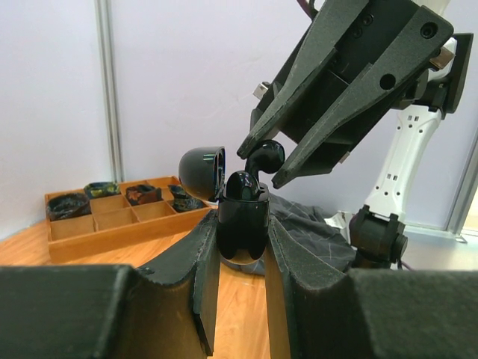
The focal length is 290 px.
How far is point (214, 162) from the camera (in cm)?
10.7
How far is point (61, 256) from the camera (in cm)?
55.6
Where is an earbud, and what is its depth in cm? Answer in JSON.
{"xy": [266, 158], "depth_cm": 13.3}
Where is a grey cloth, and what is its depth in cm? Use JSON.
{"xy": [302, 221], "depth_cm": 64.8}
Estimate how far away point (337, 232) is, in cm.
63.9
